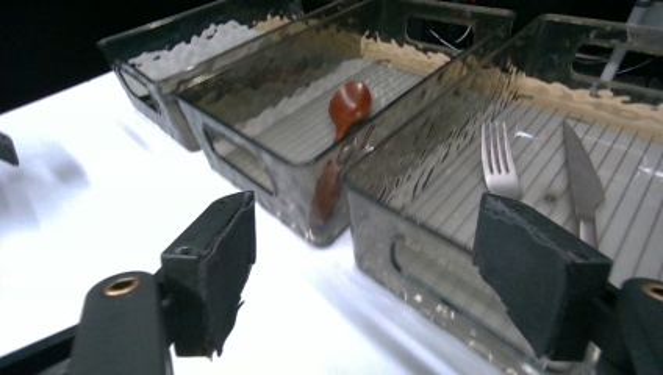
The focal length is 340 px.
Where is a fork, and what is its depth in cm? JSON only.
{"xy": [498, 160], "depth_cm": 26.8}
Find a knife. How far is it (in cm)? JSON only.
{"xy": [584, 182], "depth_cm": 24.2}
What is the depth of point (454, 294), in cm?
16.3
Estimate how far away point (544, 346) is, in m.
0.07
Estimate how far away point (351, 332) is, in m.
0.19
